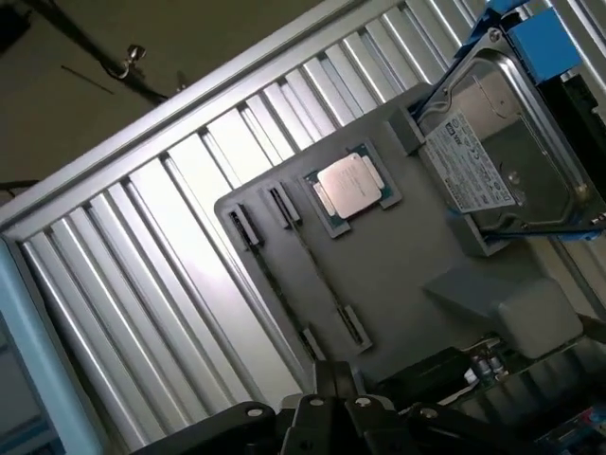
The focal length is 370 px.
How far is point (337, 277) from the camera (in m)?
0.30
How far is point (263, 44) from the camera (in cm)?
31.6
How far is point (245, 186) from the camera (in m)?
0.31
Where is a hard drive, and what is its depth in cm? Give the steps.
Location: (502, 160)
Edge pixels: (454, 68), (549, 233)
Size in the image = √((549 − 454)² + (233 − 68)²) = 190 px
True size ≈ 10.1 cm
Distance = focal length × true size ÷ size in the image = 370 × 10.1 ÷ 190 = 19.7 cm
